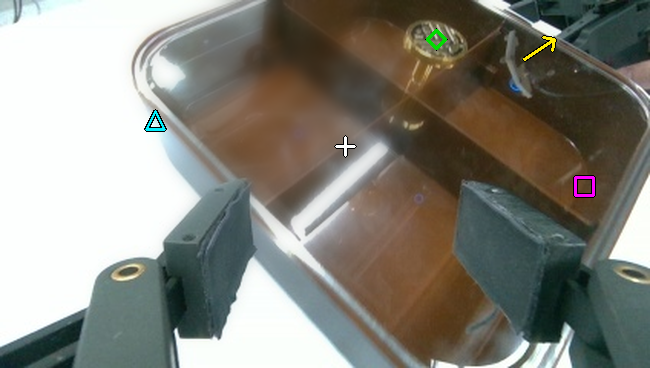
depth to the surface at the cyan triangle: 0.174 metres
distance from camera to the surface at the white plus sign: 0.214 metres
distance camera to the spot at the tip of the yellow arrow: 0.240 metres
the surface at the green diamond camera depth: 0.173 metres
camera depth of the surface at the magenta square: 0.235 metres
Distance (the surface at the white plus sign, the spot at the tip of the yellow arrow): 0.175 metres
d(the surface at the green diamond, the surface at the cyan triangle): 0.153 metres
